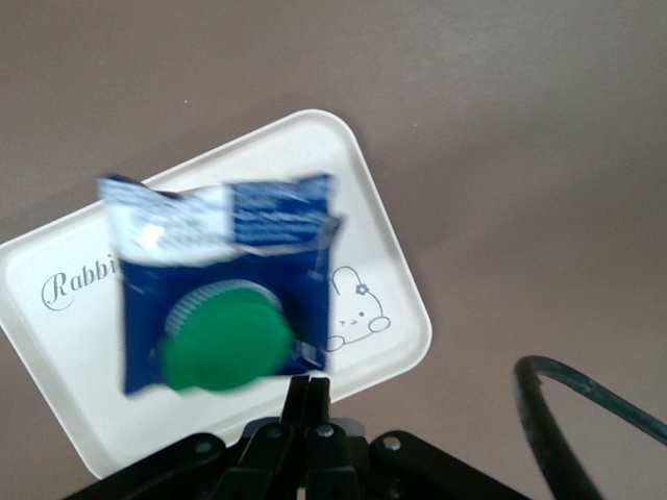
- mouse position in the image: mouse not visible
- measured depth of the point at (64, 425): 12.9 inches
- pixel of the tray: (379, 240)
